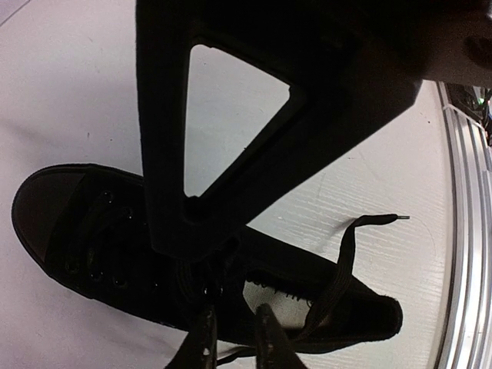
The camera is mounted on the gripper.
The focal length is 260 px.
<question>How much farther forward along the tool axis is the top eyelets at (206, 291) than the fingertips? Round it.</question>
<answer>~2 centimeters</answer>
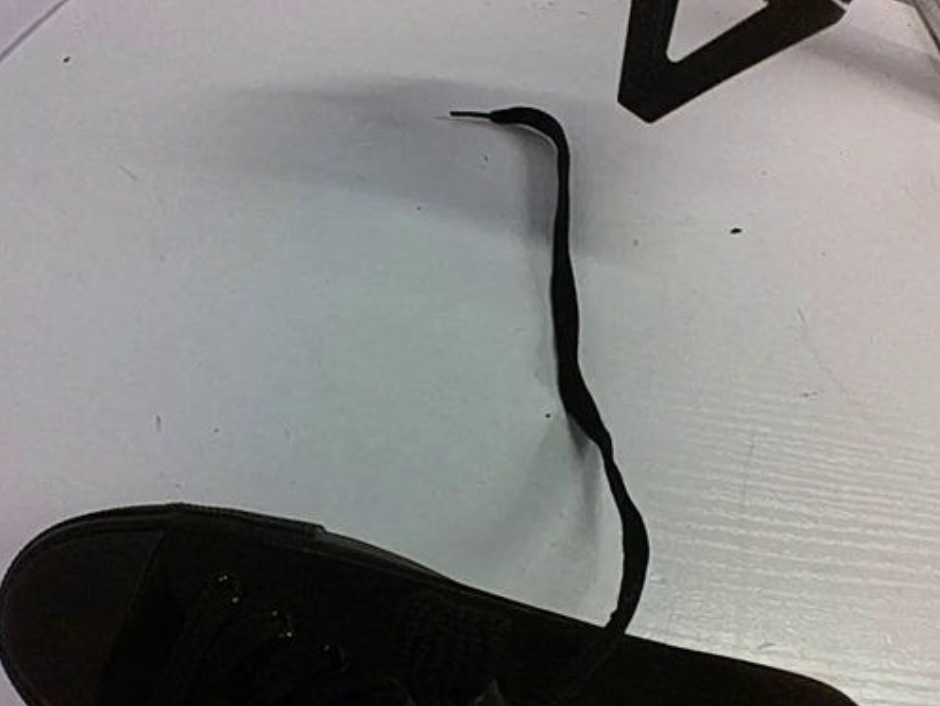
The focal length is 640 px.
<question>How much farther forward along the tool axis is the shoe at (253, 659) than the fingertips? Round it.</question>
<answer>~3 centimeters</answer>
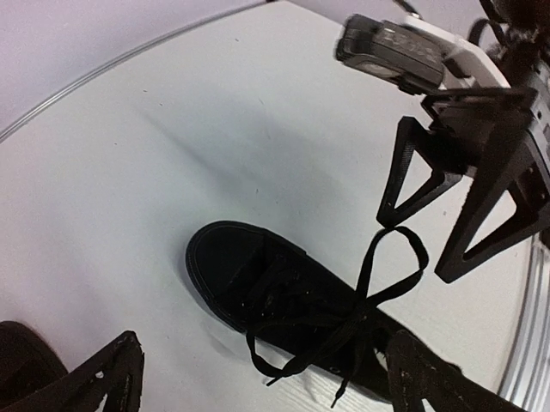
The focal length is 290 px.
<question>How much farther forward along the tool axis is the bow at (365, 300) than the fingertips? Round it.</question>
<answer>~9 centimeters</answer>
